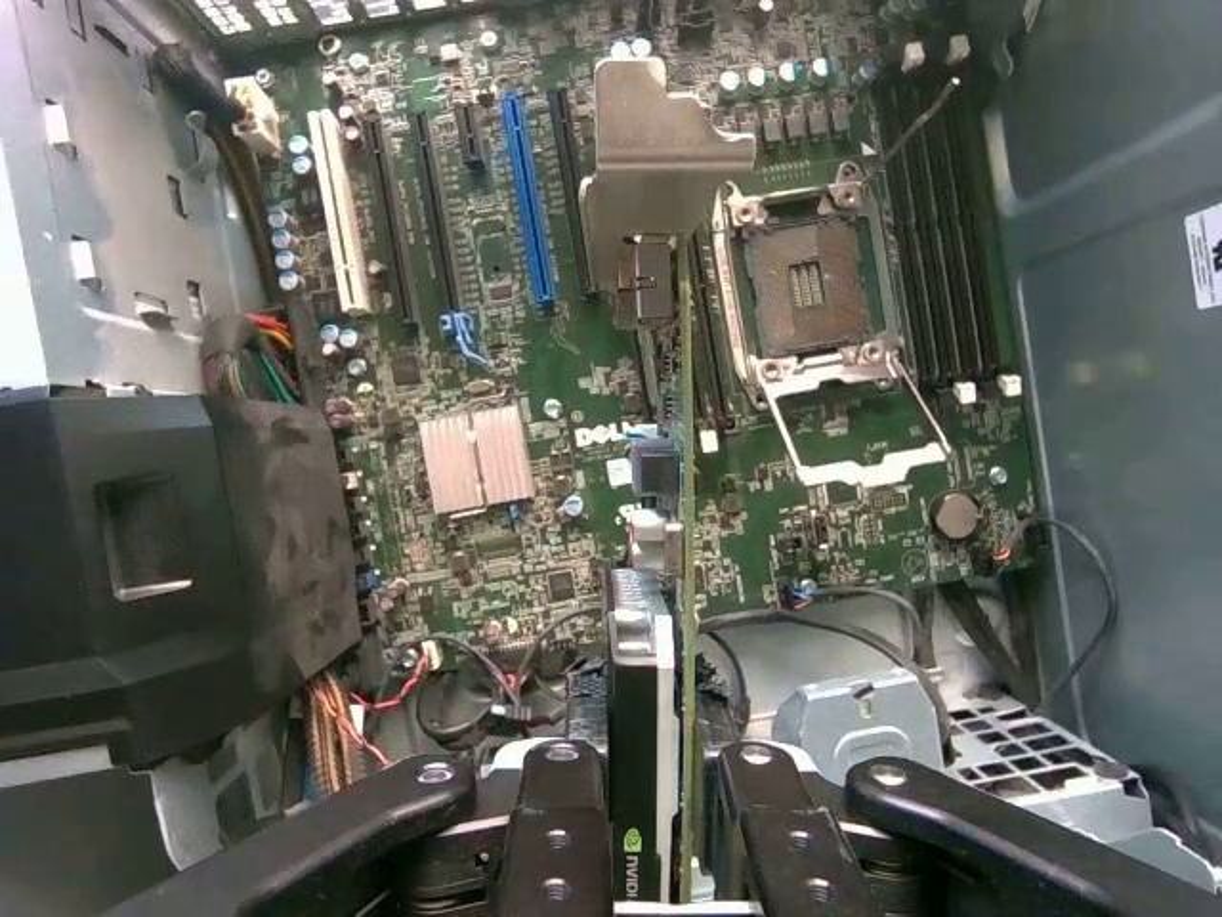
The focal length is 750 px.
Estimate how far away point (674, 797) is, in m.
0.124
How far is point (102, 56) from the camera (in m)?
0.240
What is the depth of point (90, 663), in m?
0.191
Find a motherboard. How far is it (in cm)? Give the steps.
Position in the image: (499, 396)
Opposite edges: (300, 356), (997, 252)
Apparent size = sqrt((997 - 300)**2 + (356 - 252)**2) = 705 px
Actual size ~ 31.1 cm
Depth = focal length * actual size / apparent size = 750 * 31.1 / 705 = 33.1 cm
